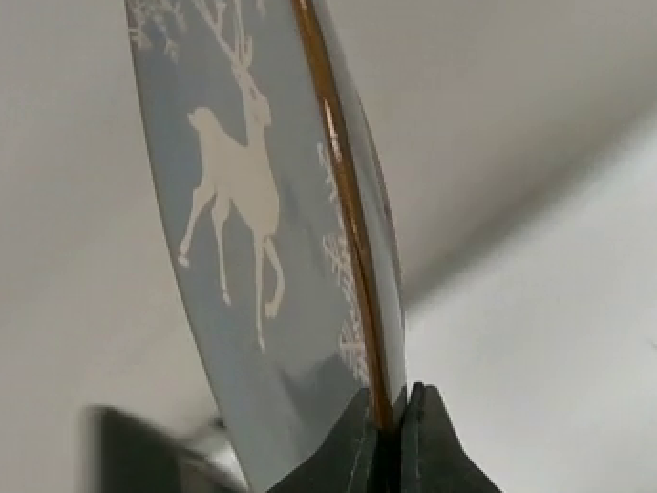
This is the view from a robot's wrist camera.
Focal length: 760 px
Is the surface at column 25, row 419 further away from the camera than the surface at column 211, row 176? Write 1 for yes and 0 for no. 1
What's the as-the-crow-flies distance from the surface at column 495, row 71 to the surface at column 107, row 394? Roughly is fine. Write numbers in words. Nineteen inches.
How far does the surface at column 575, row 27 lie from the point of view of this shot? Roughly is fine. Write numbers in words. Nineteen inches.
Is it more than 40 inches from the camera to the surface at column 107, row 394? Write 1 for yes and 0 for no. 0
